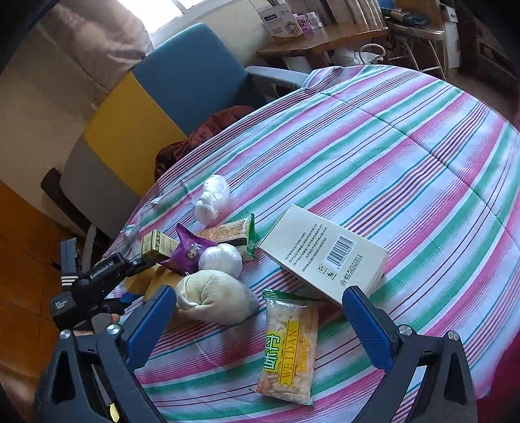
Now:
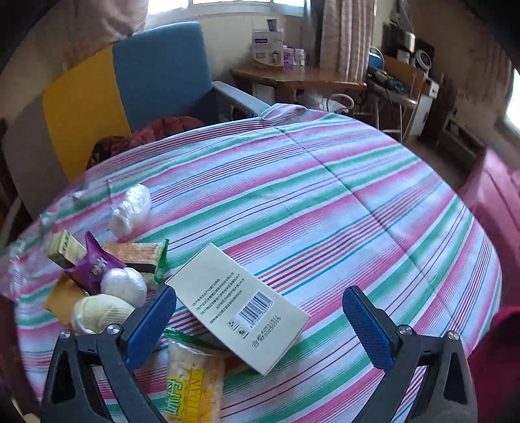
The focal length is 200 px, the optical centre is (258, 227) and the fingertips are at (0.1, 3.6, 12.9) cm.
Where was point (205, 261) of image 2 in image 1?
[290, 220]
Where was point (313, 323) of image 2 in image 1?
[394, 265]
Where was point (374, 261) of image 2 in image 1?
[441, 198]
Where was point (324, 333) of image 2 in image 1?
[406, 273]
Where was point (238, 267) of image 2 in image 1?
[320, 219]
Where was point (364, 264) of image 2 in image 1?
[433, 203]
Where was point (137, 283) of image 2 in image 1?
[232, 254]
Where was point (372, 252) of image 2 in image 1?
[437, 189]
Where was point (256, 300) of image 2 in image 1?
[340, 243]
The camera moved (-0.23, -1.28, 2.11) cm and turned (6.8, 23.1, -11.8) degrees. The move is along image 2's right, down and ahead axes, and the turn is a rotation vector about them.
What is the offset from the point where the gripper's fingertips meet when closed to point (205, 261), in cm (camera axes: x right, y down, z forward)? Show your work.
Match in image 1: (290, 220)
Lens distortion: small
Without the rotation = (290, 220) rotated by (-6.8, -23.1, 11.8) degrees = (207, 242)
Disparity in y = 242 - 261 = -19 px
Pixels from centre = 242 - 227 = 15 px
Depth = (focal length * move down - pixels from centre * move ahead) / disparity = (200 * (-1.28) - 15 * 2.11) / (-19) = (-256 - 31.65) / (-19) = -287.65 / (-19) = 15.1 cm
Right of the camera: about -4.2 cm
Down from the camera: about 2.7 cm
Offset = (right, down, depth) - fingertips = (-4.2, 2.7, 15.1) - (0.1, 3.6, 12.9) = (-4.3, -0.9, 2.2) cm
If I closed now, would that point be between the fingertips? no
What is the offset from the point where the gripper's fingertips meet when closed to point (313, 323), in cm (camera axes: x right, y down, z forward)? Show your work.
Match in image 1: (394, 265)
Lens distortion: too large to triangulate
Depth by eye: about 15.9 cm
Right of the camera: about 4.8 cm
Down from the camera: about 8.5 cm
Offset = (right, down, depth) - fingertips = (4.8, 8.5, 15.9) - (0.1, 3.6, 12.9) = (4.7, 4.9, 3.0) cm
If I closed now, would that point be between the fingertips? no
